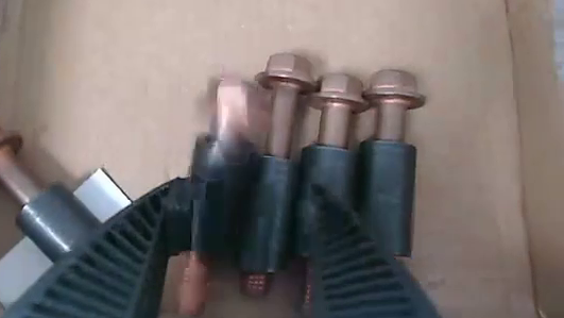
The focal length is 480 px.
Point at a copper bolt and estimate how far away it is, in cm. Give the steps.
Position in the image: (392, 93)
Edges: (387, 69), (404, 135)
Apparent size = √((404 − 387)² + (135 − 69)²) = 68 px
Actual size ≈ 2.2 cm
Depth = focal length × actual size ÷ apparent size = 480 × 2.2 ÷ 68 = 15.5 cm
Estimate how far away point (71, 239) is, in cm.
14.0
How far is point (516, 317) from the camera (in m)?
0.153
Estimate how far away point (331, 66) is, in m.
0.170
